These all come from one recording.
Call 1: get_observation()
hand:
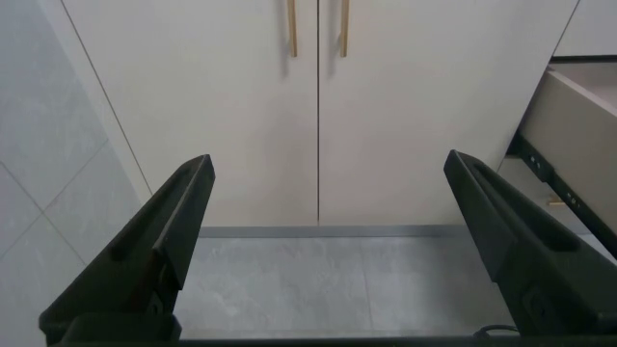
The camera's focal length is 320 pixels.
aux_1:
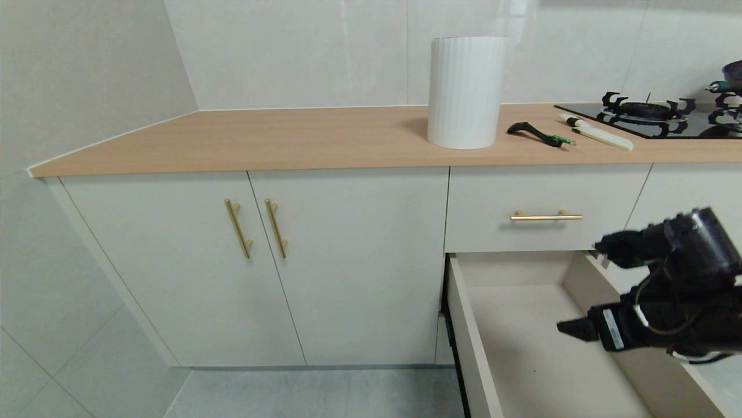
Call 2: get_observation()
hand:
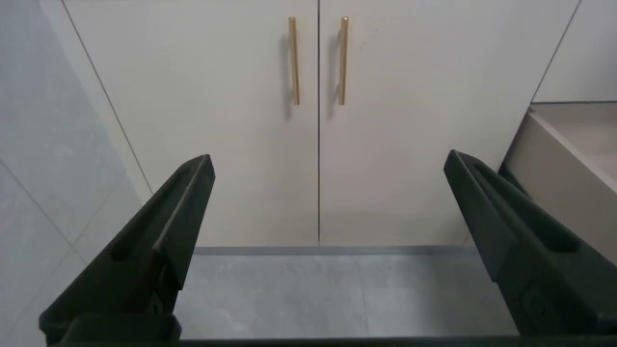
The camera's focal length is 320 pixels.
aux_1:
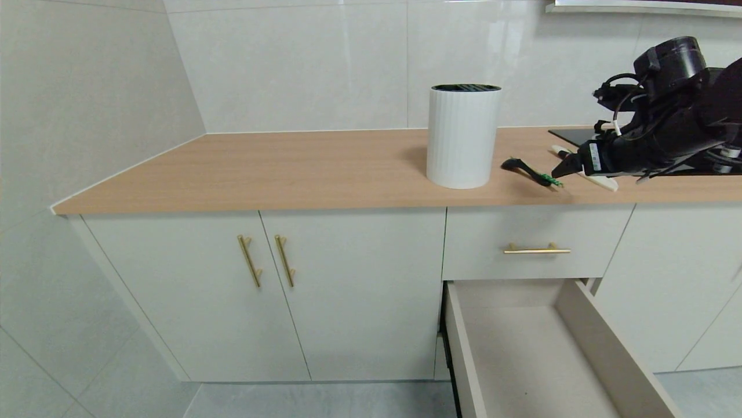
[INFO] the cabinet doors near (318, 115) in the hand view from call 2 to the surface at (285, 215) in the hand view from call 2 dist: 12 inches
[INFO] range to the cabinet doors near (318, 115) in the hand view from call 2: 25 inches
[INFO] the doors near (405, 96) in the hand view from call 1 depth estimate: 24 inches
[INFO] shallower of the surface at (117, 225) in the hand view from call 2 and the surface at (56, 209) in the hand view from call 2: the surface at (56, 209) in the hand view from call 2
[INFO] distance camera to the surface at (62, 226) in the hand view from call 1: 21 inches
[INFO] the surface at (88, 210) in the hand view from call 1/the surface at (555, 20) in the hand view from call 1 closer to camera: the surface at (555, 20) in the hand view from call 1
